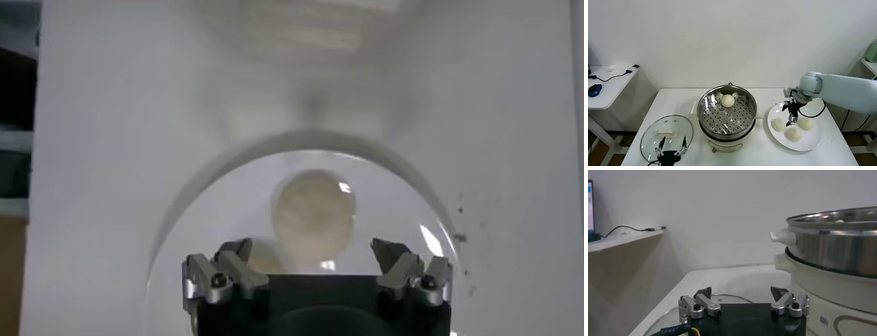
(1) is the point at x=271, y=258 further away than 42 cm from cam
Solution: no
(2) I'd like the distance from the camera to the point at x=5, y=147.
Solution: 77.7 cm
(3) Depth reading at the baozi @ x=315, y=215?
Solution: 31.6 cm
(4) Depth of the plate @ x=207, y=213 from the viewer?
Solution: 30.3 cm
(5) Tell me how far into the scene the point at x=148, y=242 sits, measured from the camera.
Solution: 30.8 cm
